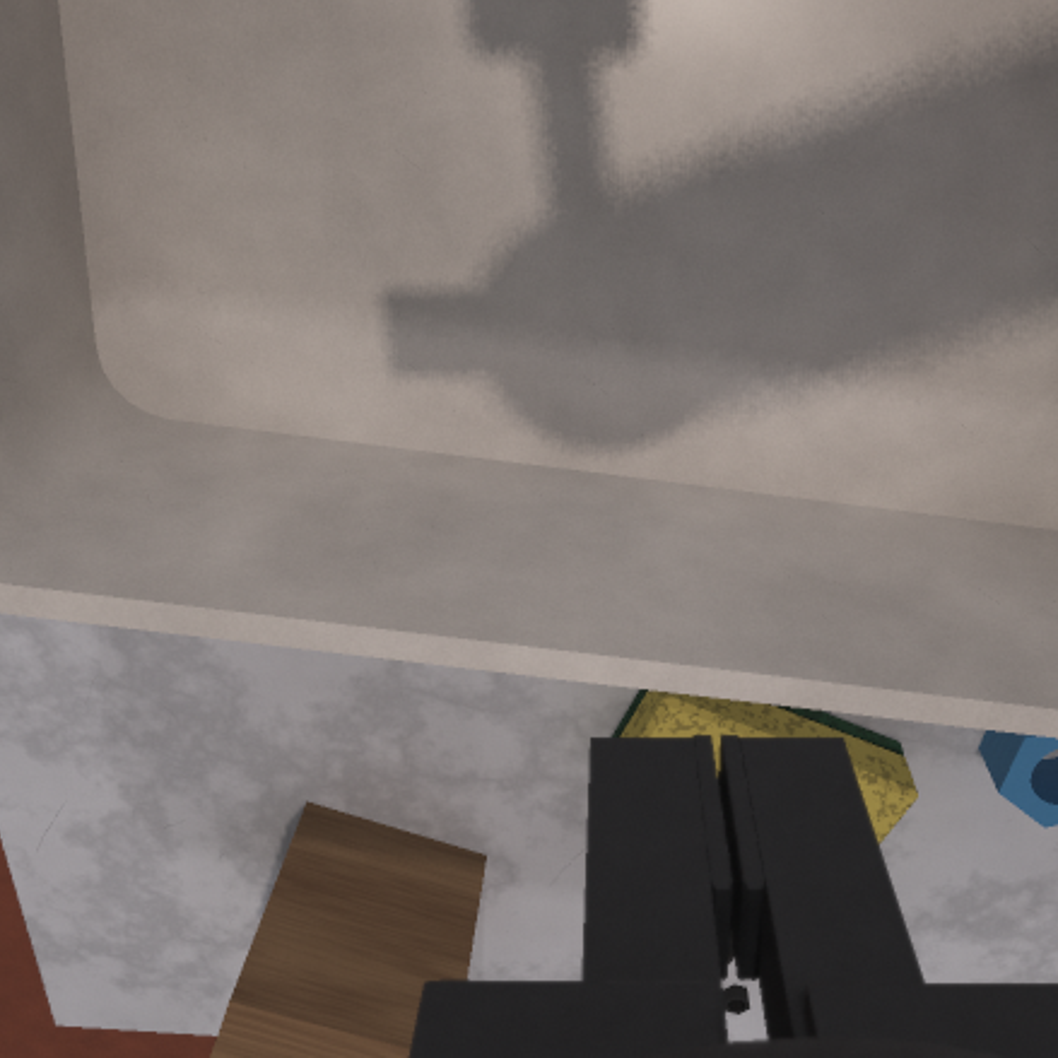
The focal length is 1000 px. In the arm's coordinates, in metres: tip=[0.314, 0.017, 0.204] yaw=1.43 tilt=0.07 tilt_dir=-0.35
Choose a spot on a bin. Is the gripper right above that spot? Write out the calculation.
Bin: at (630, 290)
Going straight down, the gripper lands at: (663, 290)
Offset right in the picture ≈ -0.009 m
Offset up in the picture ≈ 0.000 m
Picture right, in the arm's axes = (cos(yaw), sin(yaw)) = (cos(1.43), sin(1.43)) = (0.140, 0.990)
Picture up, in the arm's axes = (-sin(yaw), cos(yaw)) = (-0.990, 0.140)
Move = offset right × picture right + offset up × picture up = -0.009 × (0.140, 0.990) + 0.000 × (-0.990, 0.140) = (-0.001, -0.009) m
New position = tip + move = (0.314, 0.017) + (-0.001, -0.009) = (0.313, 0.008) m
Length of the move = √((-0.001)² + (-0.009)²) = 0.009 m
Lined up (within 0.02 m)? 0.009 < 0.02, so yes
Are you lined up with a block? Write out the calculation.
Block: at (353, 941)
Going straight down, the gripper lands at: (663, 290)
Offset right in the picture ≈ -0.093 m
Offset up in the picture ≈ -0.193 m
Picture right, in the arm's axes = (cos(yaw), sin(yaw)) = (cos(1.43), sin(1.43)) = (0.140, 0.990)
Picture up, in the arm's axes = (-sin(yaw), cos(yaw)) = (-0.990, 0.140)
Move = offset right × picture right + offset up × picture up = -0.093 × (0.140, 0.990) + (-0.193) × (-0.990, 0.140) = (0.178, -0.119) m
New position = tip + move = (0.314, 0.017) + (0.178, -0.119) = (0.492, -0.102) m
Length of the move = √(0.178² + (-0.119)²) = 0.214 m
Lined up (within 0.02 m)? 0.214 ≥ 0.02, so no
